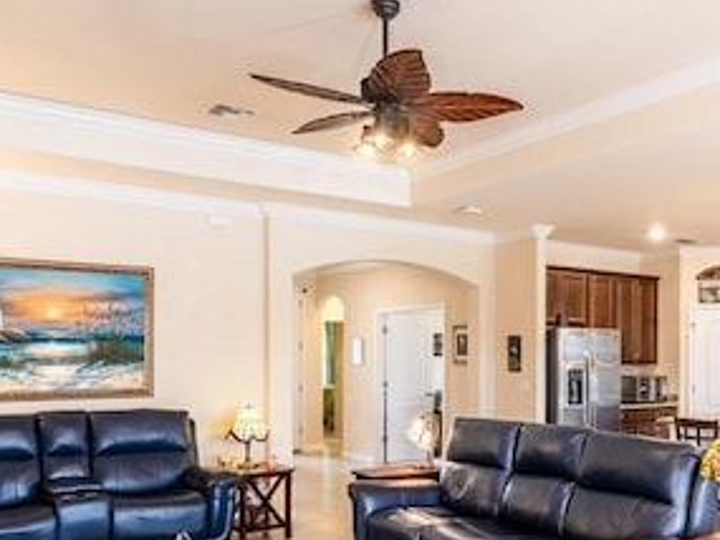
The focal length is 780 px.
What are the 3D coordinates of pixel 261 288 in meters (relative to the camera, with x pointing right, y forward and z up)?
(-0.77, 6.62, -0.19)

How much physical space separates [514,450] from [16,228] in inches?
150

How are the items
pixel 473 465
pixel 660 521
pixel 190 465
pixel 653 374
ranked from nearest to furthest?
pixel 660 521 → pixel 473 465 → pixel 190 465 → pixel 653 374

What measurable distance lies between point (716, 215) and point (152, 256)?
4602 mm

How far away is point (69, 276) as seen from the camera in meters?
6.01

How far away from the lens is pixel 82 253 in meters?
6.09

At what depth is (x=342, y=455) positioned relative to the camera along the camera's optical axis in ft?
34.1

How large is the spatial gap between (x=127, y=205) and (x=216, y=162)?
3.15ft

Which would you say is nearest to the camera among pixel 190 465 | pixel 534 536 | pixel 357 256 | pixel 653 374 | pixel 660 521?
pixel 660 521

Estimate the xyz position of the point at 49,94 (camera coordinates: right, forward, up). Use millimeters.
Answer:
(-1710, 4893, 952)

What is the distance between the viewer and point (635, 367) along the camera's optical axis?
842 cm

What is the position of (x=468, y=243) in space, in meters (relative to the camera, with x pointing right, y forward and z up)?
(1.09, 7.60, 0.24)

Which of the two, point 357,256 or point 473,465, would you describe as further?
point 357,256

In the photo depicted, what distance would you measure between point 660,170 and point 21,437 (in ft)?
14.8

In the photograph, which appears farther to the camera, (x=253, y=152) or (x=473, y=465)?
(x=253, y=152)

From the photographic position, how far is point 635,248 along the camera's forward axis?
8365 millimetres

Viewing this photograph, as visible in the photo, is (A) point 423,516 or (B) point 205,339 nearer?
(A) point 423,516

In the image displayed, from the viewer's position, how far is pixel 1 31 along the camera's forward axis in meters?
4.04

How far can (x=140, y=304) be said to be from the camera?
20.4ft

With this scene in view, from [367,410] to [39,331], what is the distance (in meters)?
4.85

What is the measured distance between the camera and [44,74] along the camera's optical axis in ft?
15.0

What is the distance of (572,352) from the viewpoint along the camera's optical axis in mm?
7457

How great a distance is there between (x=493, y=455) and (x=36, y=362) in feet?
11.0
